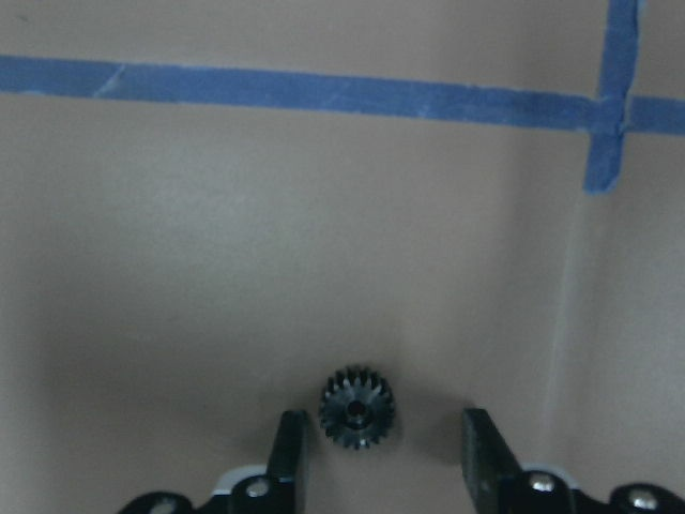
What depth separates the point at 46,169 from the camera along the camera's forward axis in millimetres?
142

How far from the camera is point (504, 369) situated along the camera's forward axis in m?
0.151

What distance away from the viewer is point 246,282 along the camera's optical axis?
0.147 metres

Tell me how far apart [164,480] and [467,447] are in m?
0.095

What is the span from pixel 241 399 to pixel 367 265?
0.057 meters

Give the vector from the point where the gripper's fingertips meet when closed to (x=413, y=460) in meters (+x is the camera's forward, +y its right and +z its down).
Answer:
(-0.005, 0.009, 0.006)

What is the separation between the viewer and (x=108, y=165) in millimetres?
142

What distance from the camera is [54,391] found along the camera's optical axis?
0.502 feet

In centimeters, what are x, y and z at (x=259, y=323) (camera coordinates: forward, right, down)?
(14.9, -2.6, 2.0)

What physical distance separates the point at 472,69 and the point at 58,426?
16.4cm

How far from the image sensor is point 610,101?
0.139 meters

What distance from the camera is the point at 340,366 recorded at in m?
0.151

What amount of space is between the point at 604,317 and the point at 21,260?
0.174 metres

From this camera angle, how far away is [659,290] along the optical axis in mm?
147

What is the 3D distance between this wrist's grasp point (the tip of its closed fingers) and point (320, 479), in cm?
2.4

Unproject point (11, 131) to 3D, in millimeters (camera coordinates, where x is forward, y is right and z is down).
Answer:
(141, -95, -36)

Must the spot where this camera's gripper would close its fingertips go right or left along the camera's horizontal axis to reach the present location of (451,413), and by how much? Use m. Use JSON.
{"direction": "right", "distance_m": 0.020}

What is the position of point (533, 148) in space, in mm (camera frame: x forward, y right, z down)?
(141, 53, -31)

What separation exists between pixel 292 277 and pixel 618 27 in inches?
4.51

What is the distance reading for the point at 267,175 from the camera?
0.467 feet

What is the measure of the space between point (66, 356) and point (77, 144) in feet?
0.209
